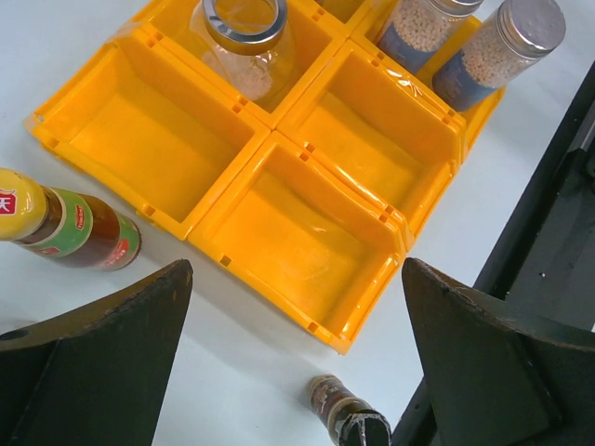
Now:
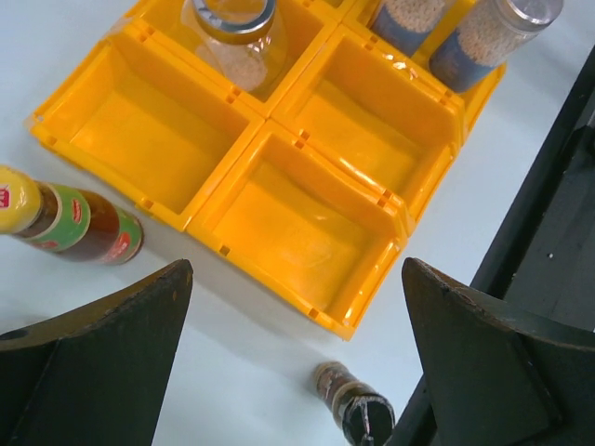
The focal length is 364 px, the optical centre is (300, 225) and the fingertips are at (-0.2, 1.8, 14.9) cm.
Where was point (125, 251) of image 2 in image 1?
[122, 257]
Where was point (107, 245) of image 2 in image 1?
[106, 251]
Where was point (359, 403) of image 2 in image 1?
[357, 420]
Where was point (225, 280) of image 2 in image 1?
[224, 290]
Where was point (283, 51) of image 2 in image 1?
[289, 63]
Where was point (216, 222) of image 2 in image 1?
[215, 231]
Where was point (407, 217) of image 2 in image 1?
[407, 233]
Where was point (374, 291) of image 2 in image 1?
[371, 305]
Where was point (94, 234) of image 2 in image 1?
[94, 240]
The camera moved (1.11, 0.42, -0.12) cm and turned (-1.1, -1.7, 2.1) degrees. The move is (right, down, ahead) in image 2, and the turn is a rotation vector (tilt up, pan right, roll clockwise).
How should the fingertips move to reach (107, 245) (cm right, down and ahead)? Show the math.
Same point in image 1: (106, 251)
Lens distortion: small
With the camera's turn undone = (106, 251) rotated by (1.1, 1.7, -2.1) degrees = (121, 250)
Parallax in x = 121 - 107 = 14 px
Pixels from centre = 121 - 300 = -179 px
Depth = (focal length * move right - pixels from centre * move ahead) / parallax = (364 * 1.11 - (-179) * (-0.12)) / 14 = (404.04 - 21.48) / 14 = 382.56 / 14 = 27.3 cm
Right of the camera = (x - centre x) * depth / focal length = (107 - 300) * 27.3 / 364 = -14.5 cm
Down from the camera = (y - centre y) * depth / focal length = (245 - 225) * 27.3 / 364 = 1.5 cm
Offset = (right, down, depth) - fingertips = (-14.5, 1.5, 27.3) - (-0.2, 1.8, 14.9) = (-14.3, -0.3, 12.4) cm
Is that point where the fingertips would close? no
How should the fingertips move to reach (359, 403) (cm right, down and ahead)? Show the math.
Same point in image 1: (357, 420)
Lens distortion: small
With the camera's turn undone = (357, 420) rotated by (1.1, 1.7, -2.1) degrees = (374, 410)
Parallax in x = 374 - 359 = 15 px
Pixels from centre = 374 - 300 = 74 px
Depth = (focal length * move right - pixels from centre * move ahead) / parallax = (364 * 1.11 - 74 * (-0.12)) / 15 = (404.04 - (-8.88)) / 15 = 412.92 / 15 = 27.5 cm
Right of the camera ~ 4.5 cm
Down from the camera ~ 13.6 cm
Offset = (right, down, depth) - fingertips = (4.5, 13.6, 27.5) - (-0.2, 1.8, 14.9) = (4.7, 11.8, 12.6) cm
Is that point where the fingertips would close? no
